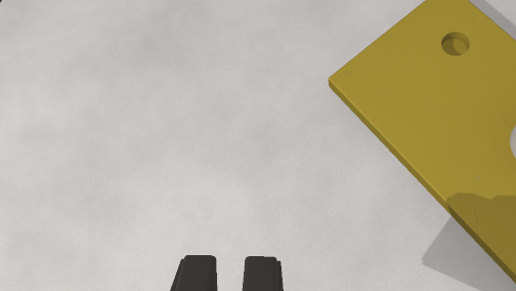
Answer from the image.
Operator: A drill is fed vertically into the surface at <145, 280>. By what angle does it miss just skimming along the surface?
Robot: 90 deg
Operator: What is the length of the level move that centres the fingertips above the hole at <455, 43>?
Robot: 0.130 m
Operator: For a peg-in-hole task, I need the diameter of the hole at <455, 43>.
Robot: 0.011 m
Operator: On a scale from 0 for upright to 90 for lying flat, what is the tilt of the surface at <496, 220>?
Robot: 90 deg
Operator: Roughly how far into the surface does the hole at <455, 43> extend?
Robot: 0.006 m
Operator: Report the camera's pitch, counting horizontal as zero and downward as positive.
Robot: 68 deg
